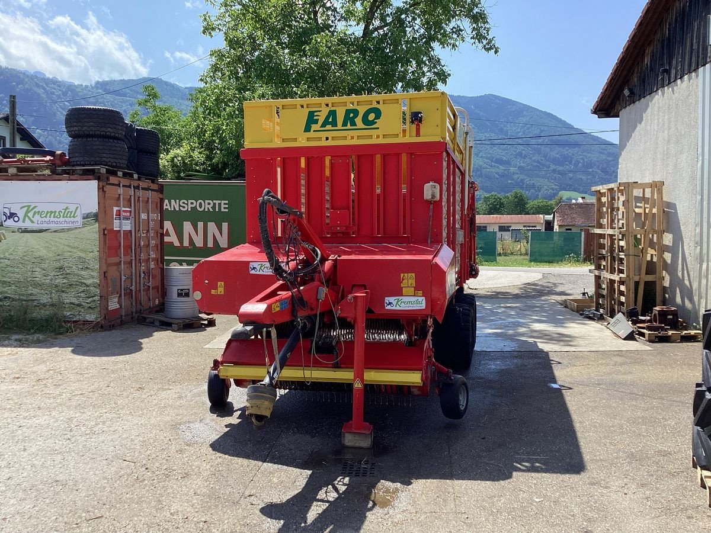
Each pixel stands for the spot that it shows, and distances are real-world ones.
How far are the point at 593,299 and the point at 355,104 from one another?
30.9ft

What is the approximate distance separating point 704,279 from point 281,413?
7720mm

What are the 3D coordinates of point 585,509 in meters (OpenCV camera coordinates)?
(1.49, 1.58, 3.70)

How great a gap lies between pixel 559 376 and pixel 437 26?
13.2m

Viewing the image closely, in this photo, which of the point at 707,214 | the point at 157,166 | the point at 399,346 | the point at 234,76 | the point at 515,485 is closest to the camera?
the point at 515,485

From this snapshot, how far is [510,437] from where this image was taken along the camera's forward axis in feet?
16.5

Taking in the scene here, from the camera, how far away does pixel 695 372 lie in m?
7.28

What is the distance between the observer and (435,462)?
14.7 feet

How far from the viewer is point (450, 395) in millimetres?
5164

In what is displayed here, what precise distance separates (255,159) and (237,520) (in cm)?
368

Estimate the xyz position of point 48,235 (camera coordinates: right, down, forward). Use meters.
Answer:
(-5.43, -0.55, 10.09)

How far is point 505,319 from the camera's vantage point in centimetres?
1219

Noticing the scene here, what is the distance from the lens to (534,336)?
33.0 ft

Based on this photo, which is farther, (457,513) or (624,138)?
(624,138)

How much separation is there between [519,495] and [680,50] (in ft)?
32.6

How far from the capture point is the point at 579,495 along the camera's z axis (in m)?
3.90

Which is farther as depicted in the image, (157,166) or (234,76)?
(234,76)

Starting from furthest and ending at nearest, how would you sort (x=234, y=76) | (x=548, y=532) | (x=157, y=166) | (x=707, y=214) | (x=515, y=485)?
(x=234, y=76) → (x=157, y=166) → (x=707, y=214) → (x=515, y=485) → (x=548, y=532)

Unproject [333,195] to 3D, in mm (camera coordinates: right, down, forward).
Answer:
(-225, -738, 5945)

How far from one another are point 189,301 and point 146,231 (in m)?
1.73

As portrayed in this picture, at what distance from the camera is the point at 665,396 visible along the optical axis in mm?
6207

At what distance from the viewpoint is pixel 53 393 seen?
247 inches

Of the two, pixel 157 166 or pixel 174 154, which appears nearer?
pixel 157 166
